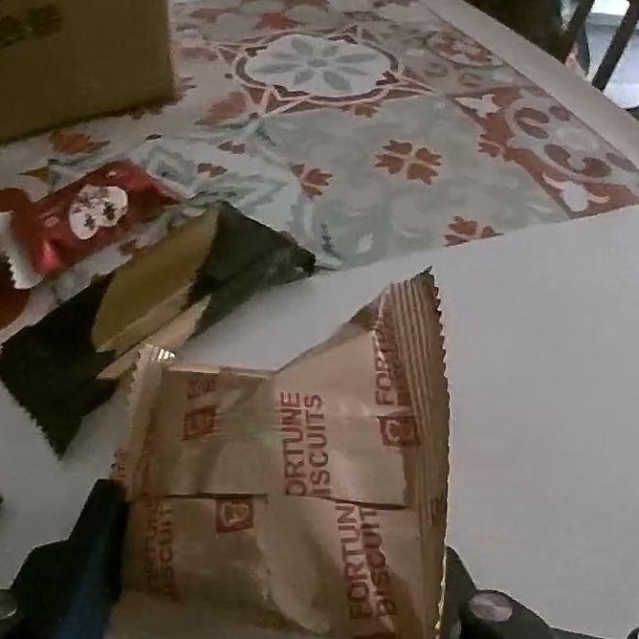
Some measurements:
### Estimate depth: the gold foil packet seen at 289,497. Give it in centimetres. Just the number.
8.3

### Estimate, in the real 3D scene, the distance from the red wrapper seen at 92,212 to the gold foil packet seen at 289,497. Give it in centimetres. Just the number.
12.7

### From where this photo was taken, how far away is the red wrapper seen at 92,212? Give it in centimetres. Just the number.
18.0

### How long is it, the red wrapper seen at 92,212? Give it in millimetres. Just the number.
54

